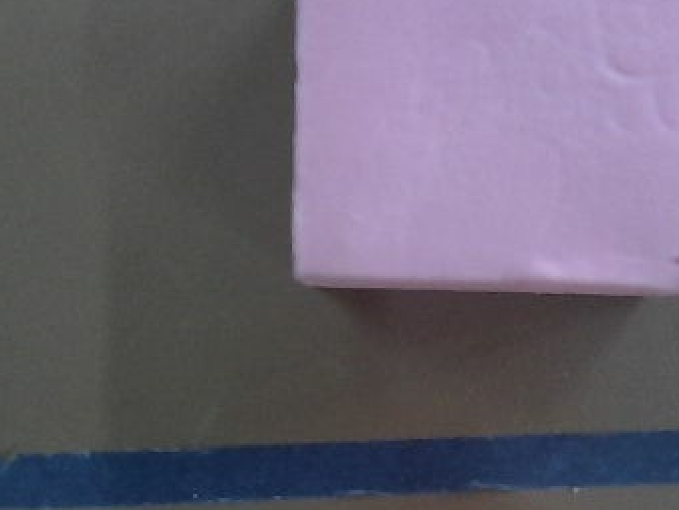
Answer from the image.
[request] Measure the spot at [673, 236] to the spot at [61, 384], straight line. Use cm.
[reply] Estimated: 10.9 cm.
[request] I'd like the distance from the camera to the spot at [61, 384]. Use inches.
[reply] 6.6 in or so.
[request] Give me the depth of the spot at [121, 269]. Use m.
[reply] Roughly 0.170 m.
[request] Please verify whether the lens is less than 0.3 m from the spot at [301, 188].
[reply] yes
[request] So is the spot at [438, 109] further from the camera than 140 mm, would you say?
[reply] no
